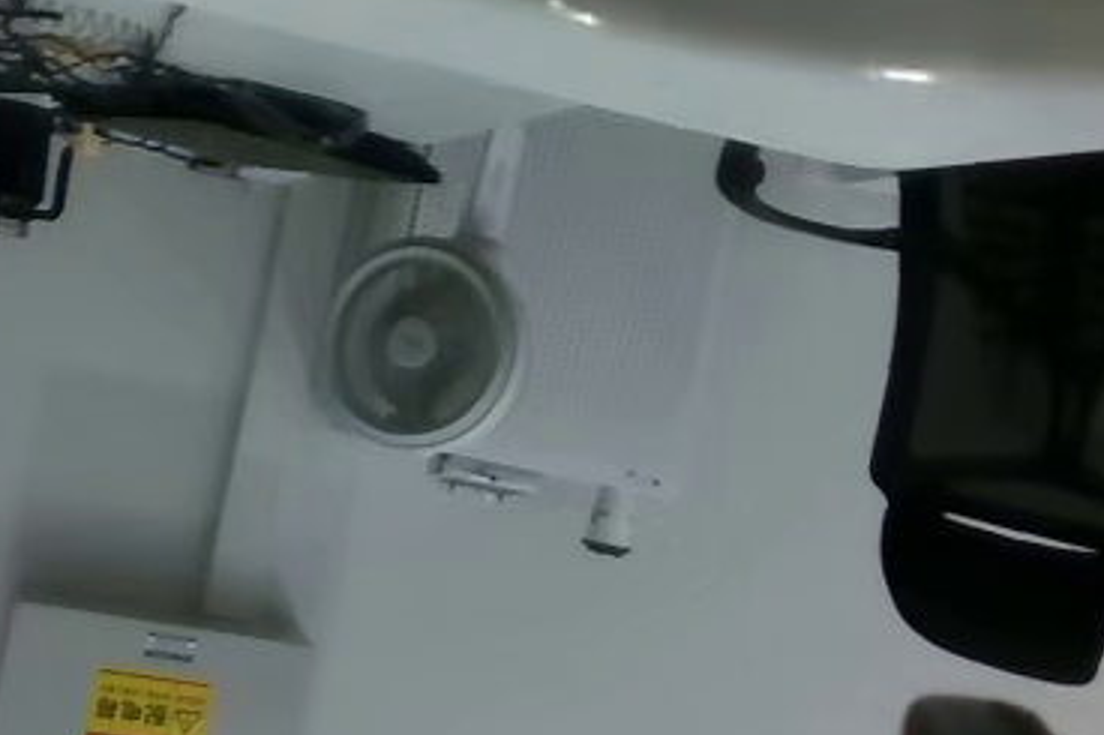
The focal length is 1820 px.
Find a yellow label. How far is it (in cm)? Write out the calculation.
Pixel: (148, 718)
Edge pixels: (89, 710), (208, 726)
Span in pixels = √((208 - 89)² + (726 - 710)²) = 120 px
Physical span ≈ 19.6 cm
Depth = focal length · physical span / span in pixels = 1820 · 19.6 / 120 = 297.3 cm
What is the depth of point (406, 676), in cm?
307.8
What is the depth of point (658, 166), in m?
2.717
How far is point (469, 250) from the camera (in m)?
2.434
